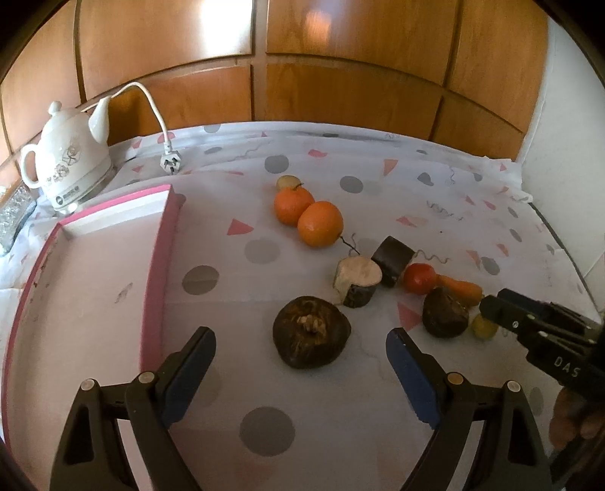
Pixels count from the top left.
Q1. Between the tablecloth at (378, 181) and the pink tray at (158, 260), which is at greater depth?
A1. The tablecloth.

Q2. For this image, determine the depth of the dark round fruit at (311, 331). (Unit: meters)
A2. 0.126 m.

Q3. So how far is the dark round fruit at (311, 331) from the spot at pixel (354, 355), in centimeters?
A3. 4.0 cm.

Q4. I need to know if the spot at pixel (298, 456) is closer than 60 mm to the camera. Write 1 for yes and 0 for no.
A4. 0

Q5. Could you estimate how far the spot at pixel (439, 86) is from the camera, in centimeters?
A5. 31.4 cm.

